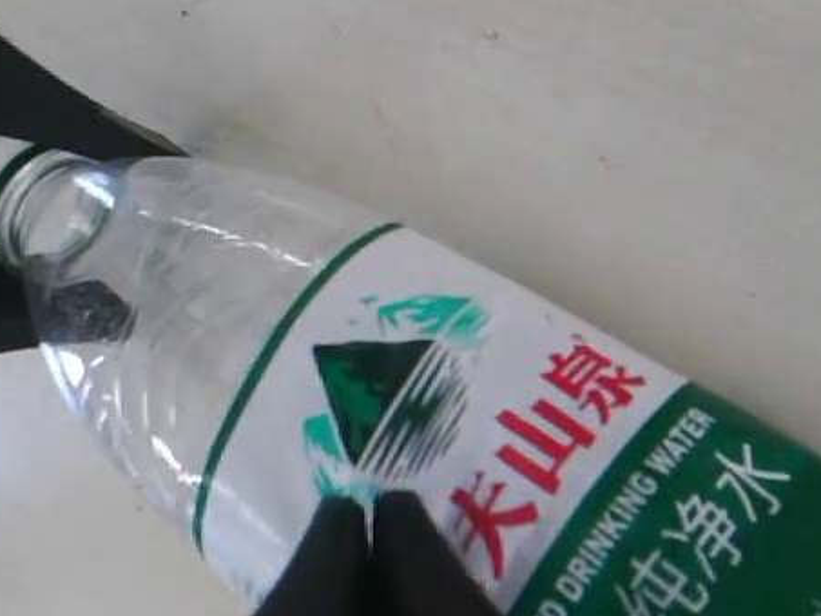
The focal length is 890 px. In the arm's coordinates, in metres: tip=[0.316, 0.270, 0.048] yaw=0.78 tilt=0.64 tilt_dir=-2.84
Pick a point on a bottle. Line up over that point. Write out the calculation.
Bottle: at (707, 540)
Where the gripper would land: (525, 474)
Gap right in the picture ≈ 0.042 m
Gap up in the picture ≈ 0.008 m, after correcting for the viewing angle (in raw pixels, the point is below the landing spot)
Picture right, in the arm's axes = (cos(yaw), sin(yaw)) = (cos(0.78), sin(0.78)) = (0.711, 0.703)
Picture up, in the arm's axes = (-sin(yaw), cos(yaw)) = (-0.703, 0.711)
Move = gap right × picture right + gap up × picture up = 0.042 × (0.711, 0.703) + 0.008 × (-0.703, 0.711) = (0.024, 0.035) m
Goal = tip + move = (0.316, 0.270) + (0.024, 0.035) = (0.340, 0.305) m
Distance to move = √(0.024² + 0.035²) = 0.042 m
Lined up before moving (within 0.02 m)? 0.042 ≥ 0.02, so no
